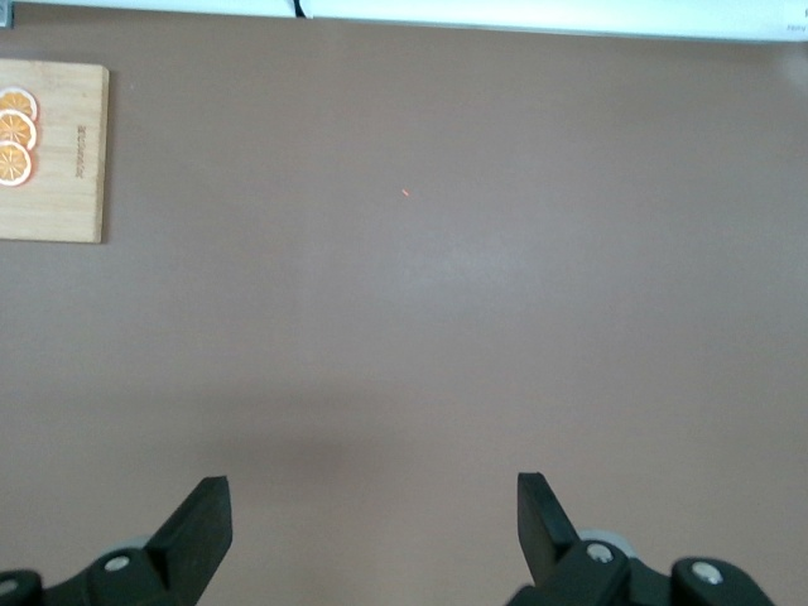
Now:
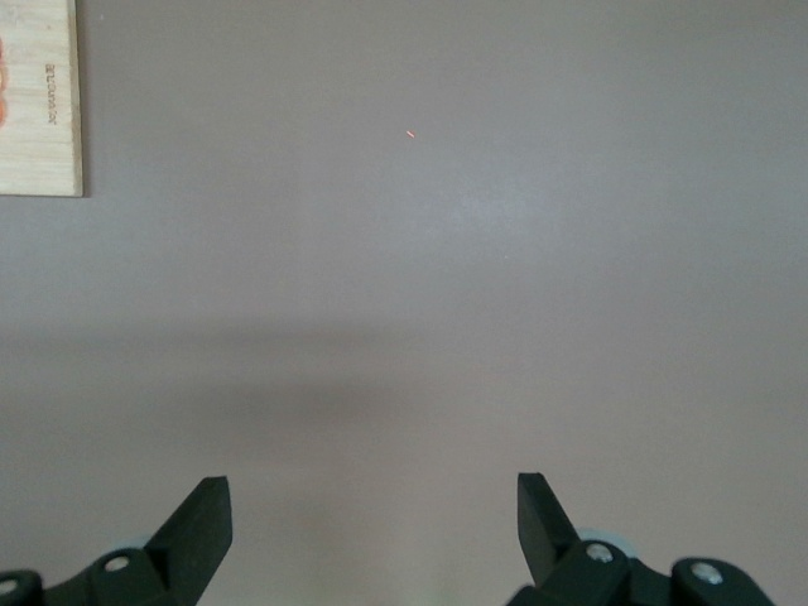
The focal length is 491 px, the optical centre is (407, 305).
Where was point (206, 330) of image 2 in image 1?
[209, 370]
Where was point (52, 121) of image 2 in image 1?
[79, 175]
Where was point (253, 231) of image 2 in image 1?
[258, 277]
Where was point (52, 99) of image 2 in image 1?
[81, 155]
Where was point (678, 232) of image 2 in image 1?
[648, 284]
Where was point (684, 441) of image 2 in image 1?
[663, 480]
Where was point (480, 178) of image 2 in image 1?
[468, 233]
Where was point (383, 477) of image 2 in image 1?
[375, 516]
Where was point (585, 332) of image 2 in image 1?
[566, 375]
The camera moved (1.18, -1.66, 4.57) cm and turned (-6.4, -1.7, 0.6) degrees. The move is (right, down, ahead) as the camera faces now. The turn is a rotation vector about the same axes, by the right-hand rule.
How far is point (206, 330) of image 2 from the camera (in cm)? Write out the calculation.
In image 1: (209, 370)
Lens distortion: small
Without the rotation = (209, 370) rotated by (6.4, 1.7, -0.6) degrees = (228, 316)
Parallax in x = 228 - 206 = 22 px
Pixels from centre = 228 - 407 = -179 px
Depth = (focal length * move right - pixels from centre * move ahead) / parallax = (491 * 1.18 - (-179) * 4.57) / 22 = (579.38 - (-818.03)) / 22 = 1397.41 / 22 = 63.5 cm
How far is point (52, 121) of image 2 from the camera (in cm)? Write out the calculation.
In image 1: (79, 175)
Lens distortion: small
Without the rotation = (79, 175) rotated by (6.4, 1.7, -0.6) degrees = (87, 121)
Parallax in x = 87 - 52 = 35 px
Pixels from centre = 87 - 407 = -320 px
Depth = (focal length * move right - pixels from centre * move ahead) / parallax = (491 * 1.18 - (-320) * 4.57) / 35 = (579.38 - (-1462.4)) / 35 = 2041.78 / 35 = 58.3 cm
